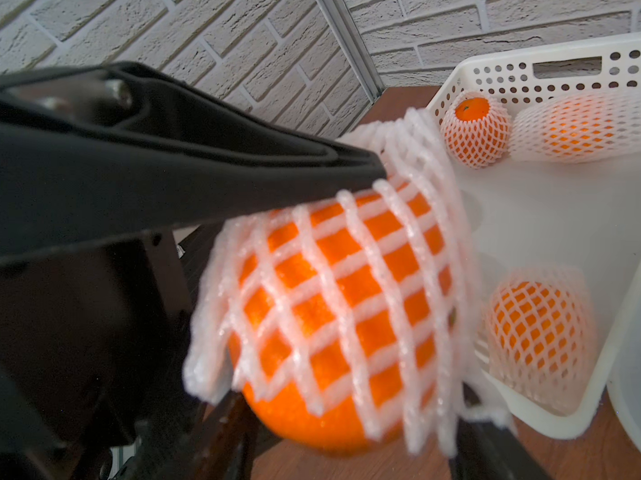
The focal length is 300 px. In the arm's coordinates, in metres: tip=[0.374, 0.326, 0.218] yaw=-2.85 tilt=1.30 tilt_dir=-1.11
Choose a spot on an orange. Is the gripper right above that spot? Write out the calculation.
Orange: at (287, 420)
Going straight down, the gripper lands at: (354, 387)
Gap right in the image ≈ 0.007 m (measured in the arm's xy plane; from this camera angle, the point appears left of the landing spot)
Gap up in the image ≈ -0.017 m
Image right, in the arm's axes = (cos(yaw), sin(yaw)) = (cos(-2.85), sin(-2.85)) = (-0.958, -0.287)
Image up, in the arm's axes = (-sin(yaw), cos(yaw)) = (0.287, -0.958)
Move = gap right * image right + gap up * image up = 0.007 * (-0.958, -0.287) + (-0.017) * (0.287, -0.958) = (-0.012, 0.014) m
Goal = tip + move = (0.374, 0.326) + (-0.012, 0.014) = (0.362, 0.340) m
Length of the move = sqrt((-0.012)^2 + 0.014^2) = 0.018 m
Lined up (within 0.02 m)? 0.018 < 0.02, so yes
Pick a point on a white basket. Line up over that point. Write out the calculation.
White basket: at (575, 217)
Going straight down, the gripper lands at: (354, 387)
Gap right in the image ≈ 0.129 m
Gap up in the image ≈ 0.176 m
Image right, in the arm's axes = (cos(yaw), sin(yaw)) = (cos(-2.85), sin(-2.85)) = (-0.958, -0.287)
Image up, in the arm's axes = (-sin(yaw), cos(yaw)) = (0.287, -0.958)
Move = gap right * image right + gap up * image up = 0.129 * (-0.958, -0.287) + 0.176 * (0.287, -0.958) = (-0.073, -0.206) m
Goal = tip + move = (0.374, 0.326) + (-0.073, -0.206) = (0.301, 0.120) m
Length of the move = sqrt((-0.073)^2 + (-0.206)^2) = 0.219 m
Lined up before the move (within 0.02 m)? 0.219 >= 0.02, so no
